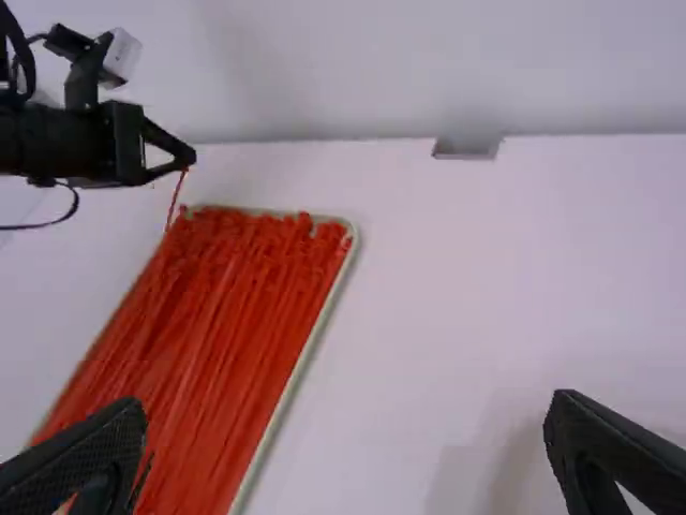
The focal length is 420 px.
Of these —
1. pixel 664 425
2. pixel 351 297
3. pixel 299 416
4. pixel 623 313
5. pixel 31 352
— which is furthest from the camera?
pixel 31 352

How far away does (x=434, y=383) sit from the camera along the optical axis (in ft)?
0.998

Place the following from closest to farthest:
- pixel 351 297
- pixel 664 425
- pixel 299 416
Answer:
pixel 664 425
pixel 299 416
pixel 351 297

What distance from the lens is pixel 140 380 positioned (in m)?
0.405

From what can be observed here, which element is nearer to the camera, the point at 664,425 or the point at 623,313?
the point at 664,425

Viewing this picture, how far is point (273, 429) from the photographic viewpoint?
0.327 m

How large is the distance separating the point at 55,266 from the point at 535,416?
642mm

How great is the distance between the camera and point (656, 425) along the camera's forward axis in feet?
0.791

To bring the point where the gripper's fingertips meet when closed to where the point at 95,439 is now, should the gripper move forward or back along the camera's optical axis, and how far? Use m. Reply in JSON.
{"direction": "back", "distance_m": 0.018}

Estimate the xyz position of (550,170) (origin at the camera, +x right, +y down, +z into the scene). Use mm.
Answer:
(182, -81, 369)

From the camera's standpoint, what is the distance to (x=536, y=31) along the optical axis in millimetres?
340

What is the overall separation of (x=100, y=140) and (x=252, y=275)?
174 mm

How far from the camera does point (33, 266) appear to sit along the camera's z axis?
0.625m

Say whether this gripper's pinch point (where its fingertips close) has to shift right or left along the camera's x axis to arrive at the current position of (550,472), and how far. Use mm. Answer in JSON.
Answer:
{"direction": "right", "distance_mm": 122}

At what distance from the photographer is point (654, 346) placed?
0.264 metres

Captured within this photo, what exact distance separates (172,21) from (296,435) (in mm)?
479

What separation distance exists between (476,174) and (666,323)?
19.8cm

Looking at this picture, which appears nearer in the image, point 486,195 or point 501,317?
point 501,317

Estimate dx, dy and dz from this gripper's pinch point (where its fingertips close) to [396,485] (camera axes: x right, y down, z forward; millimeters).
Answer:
(34, 113, 182)

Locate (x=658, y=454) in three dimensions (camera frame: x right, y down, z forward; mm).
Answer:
(48, 29, 64)

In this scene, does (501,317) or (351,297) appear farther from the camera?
(351,297)

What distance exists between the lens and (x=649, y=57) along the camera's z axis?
322mm

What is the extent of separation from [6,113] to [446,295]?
0.349 metres

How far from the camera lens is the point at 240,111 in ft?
1.872

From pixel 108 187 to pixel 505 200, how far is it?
345 millimetres

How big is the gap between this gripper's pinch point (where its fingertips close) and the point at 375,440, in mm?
224

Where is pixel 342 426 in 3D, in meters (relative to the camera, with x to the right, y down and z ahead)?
(-0.001, 0.122, 0.313)
